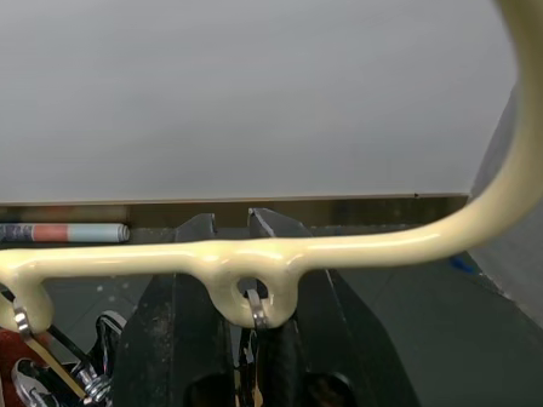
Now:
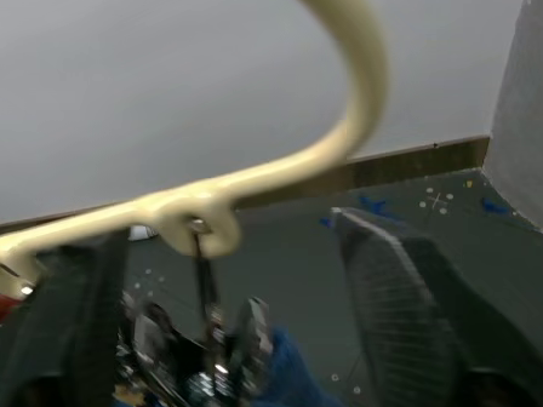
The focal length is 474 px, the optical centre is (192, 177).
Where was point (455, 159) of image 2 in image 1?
[432, 212]
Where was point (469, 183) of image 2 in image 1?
hidden
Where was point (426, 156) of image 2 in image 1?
[404, 205]
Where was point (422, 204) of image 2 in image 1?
hidden
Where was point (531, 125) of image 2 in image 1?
hidden
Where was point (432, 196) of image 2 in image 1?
hidden
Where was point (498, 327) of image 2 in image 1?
on the gripper
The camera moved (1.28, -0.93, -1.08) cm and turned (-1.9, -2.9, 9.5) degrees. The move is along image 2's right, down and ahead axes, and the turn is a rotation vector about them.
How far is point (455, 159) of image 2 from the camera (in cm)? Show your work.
In image 1: (432, 212)
Lens distortion: small
Without the rotation = (432, 212) rotated by (1.9, 2.9, -9.5) degrees = (464, 154)
Shift in x = 464 - 455 = 9 px, too small to triangulate
Depth by eye ~ 99.0 cm
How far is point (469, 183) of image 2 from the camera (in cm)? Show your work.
In image 1: hidden, so can't triangulate
Depth by eye ~ 98.3 cm
